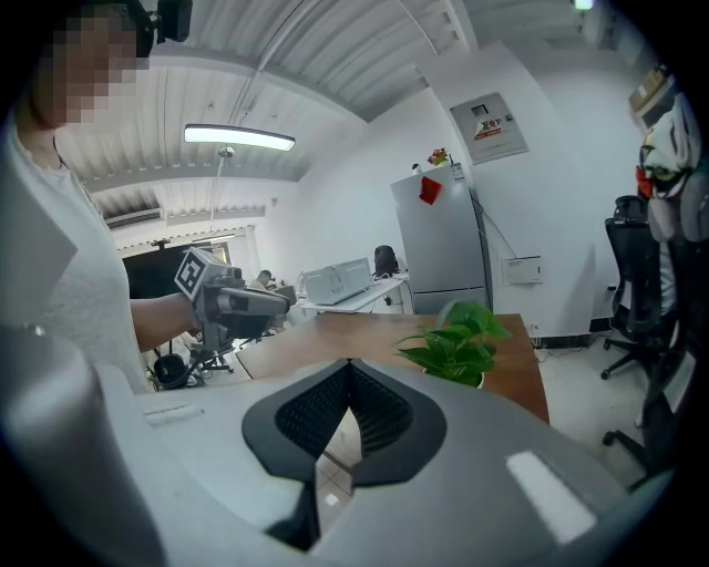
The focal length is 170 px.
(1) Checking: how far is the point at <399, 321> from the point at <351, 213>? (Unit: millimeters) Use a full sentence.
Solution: The point at <399, 321> and the point at <351, 213> sit about 1855 millimeters from each other.
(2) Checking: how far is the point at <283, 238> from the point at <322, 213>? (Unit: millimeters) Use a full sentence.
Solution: The point at <283, 238> and the point at <322, 213> sit about 1518 millimeters from each other.
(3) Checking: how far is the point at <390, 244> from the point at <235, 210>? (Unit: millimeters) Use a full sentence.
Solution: The point at <390, 244> and the point at <235, 210> sit about 3923 millimeters from each other.
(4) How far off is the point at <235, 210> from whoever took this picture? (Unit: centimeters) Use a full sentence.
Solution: From where the picture was taken, the point at <235, 210> is about 355.1 centimeters away.
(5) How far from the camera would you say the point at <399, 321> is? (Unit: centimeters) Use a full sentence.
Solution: Seen from the camera, the point at <399, 321> lies at a depth of 67.9 centimeters.
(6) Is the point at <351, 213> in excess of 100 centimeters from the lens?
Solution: Yes
